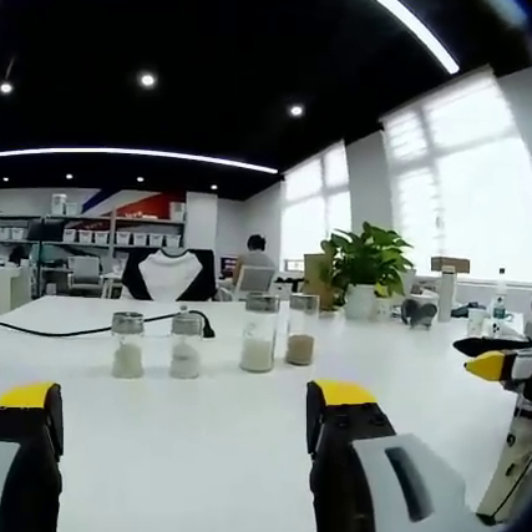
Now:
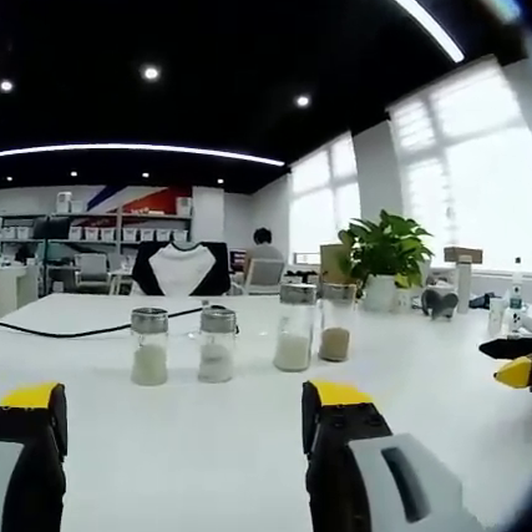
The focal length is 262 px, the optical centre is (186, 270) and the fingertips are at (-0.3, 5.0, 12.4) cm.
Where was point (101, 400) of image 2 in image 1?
[92, 398]
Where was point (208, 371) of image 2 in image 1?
[179, 369]
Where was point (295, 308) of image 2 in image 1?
[261, 315]
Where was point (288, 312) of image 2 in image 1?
[255, 319]
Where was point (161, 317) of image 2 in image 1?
[137, 320]
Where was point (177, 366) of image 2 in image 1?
[158, 365]
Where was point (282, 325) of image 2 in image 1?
[248, 331]
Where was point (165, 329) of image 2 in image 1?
[140, 331]
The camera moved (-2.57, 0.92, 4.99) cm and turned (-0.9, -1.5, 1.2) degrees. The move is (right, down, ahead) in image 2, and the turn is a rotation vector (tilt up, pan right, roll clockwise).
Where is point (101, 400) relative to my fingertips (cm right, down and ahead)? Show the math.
Match in image 1: (92, 398)
Lens distortion: too large to triangulate
Depth by eye ~ 24.5 cm
Right of the camera ~ -9.1 cm
Down from the camera ~ 13.9 cm
From the fingertips = (right, down, depth) - fingertips = (-9.1, 13.9, 24.5) - (-0.3, 5.0, 12.4) = (-8.8, 8.9, 12.1) cm
If I closed now, would that point be between the fingertips? no
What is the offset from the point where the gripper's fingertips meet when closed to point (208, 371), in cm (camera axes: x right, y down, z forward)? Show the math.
Match in image 1: (179, 369)
Lens distortion: too large to triangulate
Depth by eye ~ 30.6 cm
Right of the camera ~ 2.7 cm
Down from the camera ~ 12.5 cm
From the fingertips = (right, down, depth) - fingertips = (2.7, 12.5, 30.6) - (-0.3, 5.0, 12.4) = (3.0, 7.5, 18.2) cm
If I closed now, would that point be between the fingertips? no
